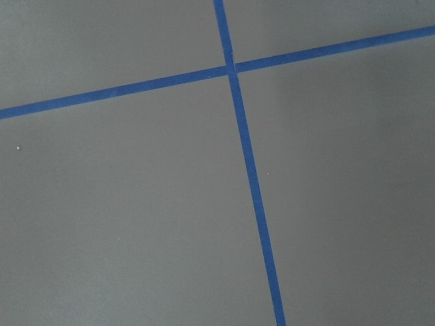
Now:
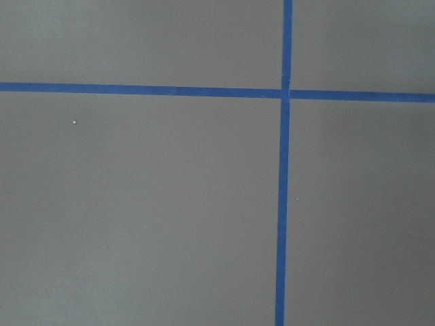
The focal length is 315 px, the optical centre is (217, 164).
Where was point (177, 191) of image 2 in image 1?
[143, 194]
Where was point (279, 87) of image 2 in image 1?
[224, 64]
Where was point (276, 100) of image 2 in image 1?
[223, 78]
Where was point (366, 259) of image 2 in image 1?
[350, 218]
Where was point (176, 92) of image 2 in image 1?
[117, 92]
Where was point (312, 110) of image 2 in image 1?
[262, 79]
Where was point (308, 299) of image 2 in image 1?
[301, 272]
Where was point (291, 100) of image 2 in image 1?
[238, 74]
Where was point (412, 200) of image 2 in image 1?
[382, 148]
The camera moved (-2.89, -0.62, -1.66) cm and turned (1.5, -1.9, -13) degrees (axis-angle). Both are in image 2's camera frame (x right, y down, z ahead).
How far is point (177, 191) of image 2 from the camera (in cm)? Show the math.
Same point in image 1: (143, 194)
Lens distortion: small
Without the rotation = (143, 194) rotated by (-1.5, 1.9, 13) degrees = (148, 186)
Disparity in x = 148 - 177 = -29 px
Pixels from centre = 148 - 217 = -69 px
Depth = (focal length · move right - pixels from centre · move ahead) / disparity = (315 · (-2.89) - (-69) · (-1.66)) / (-29) = (-910.35 - 114.54) / (-29) = -1024.89 / (-29) = 35.3 cm
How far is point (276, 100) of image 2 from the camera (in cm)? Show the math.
Same point in image 1: (223, 78)
Lens distortion: small
Without the rotation = (223, 78) rotated by (-1.5, 1.9, 13) degrees = (251, 91)
Disparity in x = 251 - 276 = -25 px
Pixels from centre = 251 - 217 = 34 px
Depth = (focal length · move right - pixels from centre · move ahead) / disparity = (315 · (-2.89) - 34 · (-1.66)) / (-25) = (-910.35 - (-56.44)) / (-25) = -853.91 / (-25) = 34.2 cm
